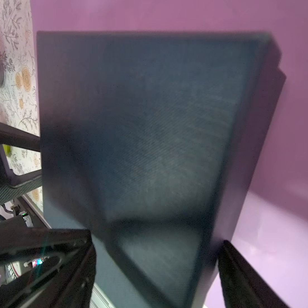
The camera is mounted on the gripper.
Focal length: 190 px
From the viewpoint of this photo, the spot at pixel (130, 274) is 9 cm away.
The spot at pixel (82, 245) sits 9 cm from the camera.
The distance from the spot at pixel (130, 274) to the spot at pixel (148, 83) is 8 cm.
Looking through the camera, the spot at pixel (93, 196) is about 10 cm away.
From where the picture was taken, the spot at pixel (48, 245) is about 9 cm away.
